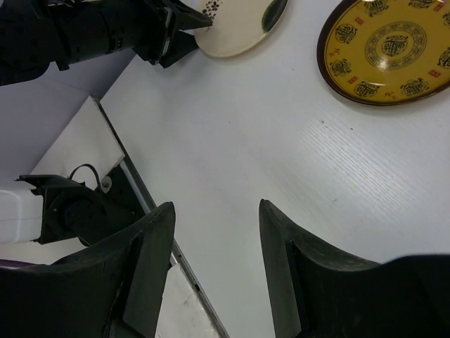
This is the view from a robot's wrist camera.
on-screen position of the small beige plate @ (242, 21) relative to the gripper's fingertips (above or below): above
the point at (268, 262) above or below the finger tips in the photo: below
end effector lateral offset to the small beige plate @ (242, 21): 3 cm to the right
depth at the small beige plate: 39 cm
